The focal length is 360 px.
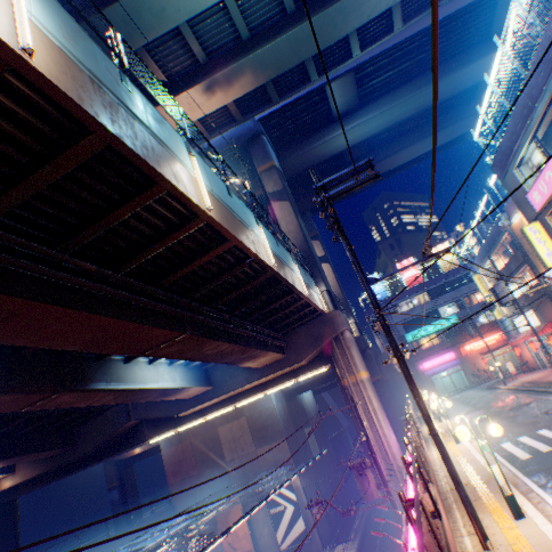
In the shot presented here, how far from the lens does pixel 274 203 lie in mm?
27347

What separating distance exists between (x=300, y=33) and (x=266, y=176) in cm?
962

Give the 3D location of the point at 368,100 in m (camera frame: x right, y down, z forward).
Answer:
(8.08, -14.98, 31.33)

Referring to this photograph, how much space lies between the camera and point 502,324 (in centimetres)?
3871

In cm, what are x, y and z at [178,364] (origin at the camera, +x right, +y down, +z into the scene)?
(-570, 528, 2200)

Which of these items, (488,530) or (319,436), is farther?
(319,436)

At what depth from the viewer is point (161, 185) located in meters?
8.39

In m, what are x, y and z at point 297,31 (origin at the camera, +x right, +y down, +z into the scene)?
(1.27, -13.71, 20.99)

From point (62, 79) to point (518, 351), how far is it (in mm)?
42730

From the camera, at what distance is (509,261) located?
98.6 ft

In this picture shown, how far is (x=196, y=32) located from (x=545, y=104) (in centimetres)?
1795

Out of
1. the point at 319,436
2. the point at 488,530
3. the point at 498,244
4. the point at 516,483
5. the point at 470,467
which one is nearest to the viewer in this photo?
the point at 488,530

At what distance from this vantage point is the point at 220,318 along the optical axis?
650 inches

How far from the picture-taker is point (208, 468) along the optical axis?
110ft

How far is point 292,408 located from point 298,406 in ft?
7.35

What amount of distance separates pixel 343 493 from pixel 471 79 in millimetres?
43561

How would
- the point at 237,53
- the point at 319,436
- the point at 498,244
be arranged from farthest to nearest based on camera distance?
the point at 319,436, the point at 498,244, the point at 237,53

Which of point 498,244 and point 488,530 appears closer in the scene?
point 488,530

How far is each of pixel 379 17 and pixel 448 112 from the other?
16.1 metres

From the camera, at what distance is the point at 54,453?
26554mm

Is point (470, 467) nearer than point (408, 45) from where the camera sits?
Yes

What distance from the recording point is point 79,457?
26882 millimetres

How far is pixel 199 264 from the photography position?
11944 millimetres
